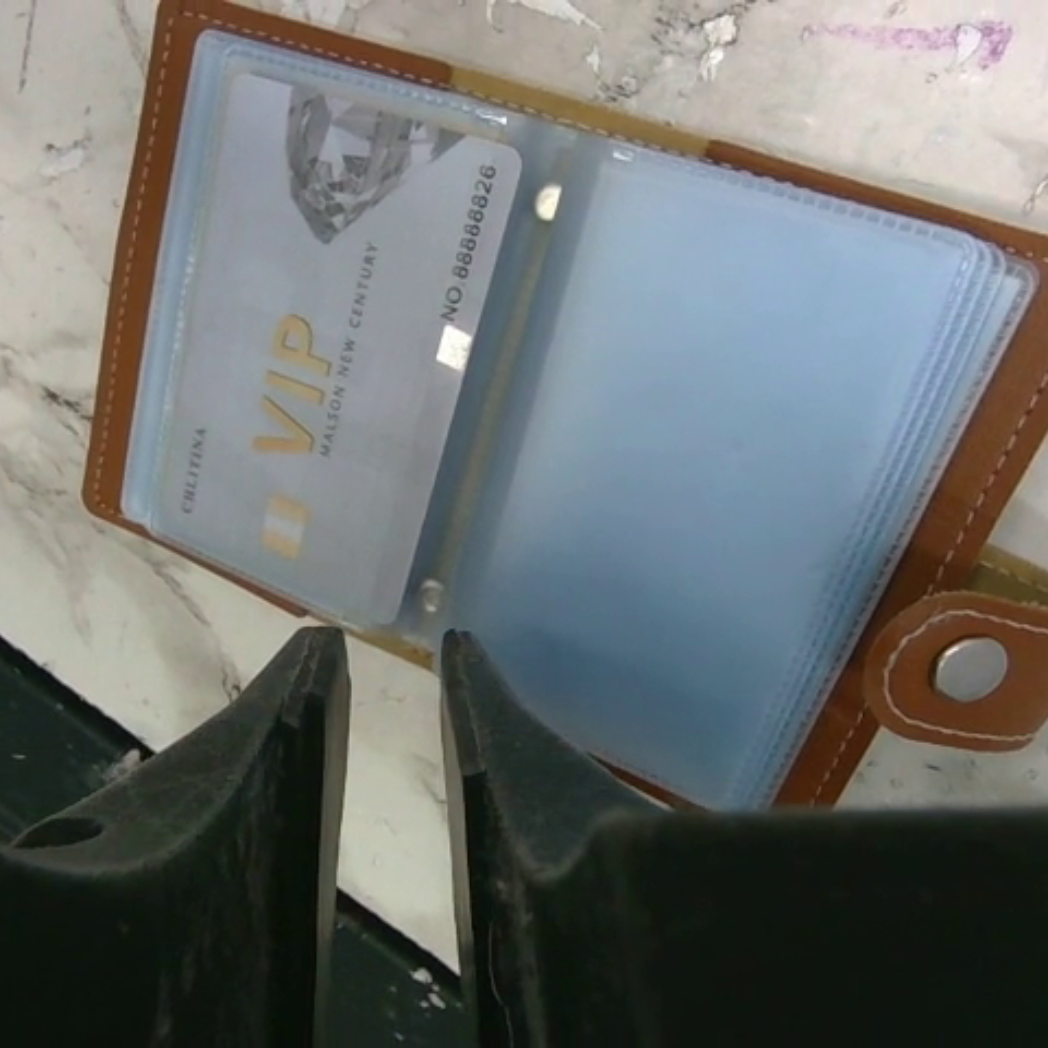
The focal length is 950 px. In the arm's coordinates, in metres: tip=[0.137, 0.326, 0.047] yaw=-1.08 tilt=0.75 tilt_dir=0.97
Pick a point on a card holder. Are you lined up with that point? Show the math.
Card holder: pixel (653, 459)
Going straight down, the gripper lands at: (448, 607)
Offset right in the picture ≈ 0.036 m
Offset up in the picture ≈ 0.029 m
Picture right, in the arm's axes = (cos(yaw), sin(yaw)) = (cos(-1.08), sin(-1.08)) = (0.471, -0.882)
Picture up, in the arm's axes = (-sin(yaw), cos(yaw)) = (0.882, 0.471)
Move = offset right × picture right + offset up × picture up = 0.036 × (0.471, -0.882) + 0.029 × (0.882, 0.471) = (0.043, -0.018) m
New position = tip + move = (0.137, 0.326) + (0.043, -0.018) = (0.180, 0.308) m
Distance to move = √(0.043² + (-0.018)²) = 0.047 m
Lined up (within 0.02 m)? 0.047 ≥ 0.02, so no
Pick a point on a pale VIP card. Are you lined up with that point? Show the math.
Pale VIP card: pixel (359, 201)
Going straight down, the gripper lands at: (448, 607)
Offset right in the picture ≈ -0.013 m
Offset up in the picture ≈ 0.069 m
Picture right, in the arm's axes = (cos(yaw), sin(yaw)) = (cos(-1.08), sin(-1.08)) = (0.471, -0.882)
Picture up, in the arm's axes = (-sin(yaw), cos(yaw)) = (0.882, 0.471)
Move = offset right × picture right + offset up × picture up = -0.013 × (0.471, -0.882) + 0.069 × (0.882, 0.471) = (0.055, 0.044) m
New position = tip + move = (0.137, 0.326) + (0.055, 0.044) = (0.192, 0.370) m
Distance to move = √(0.055² + 0.044²) = 0.070 m
Lined up (within 0.02 m)? 0.070 ≥ 0.02, so no
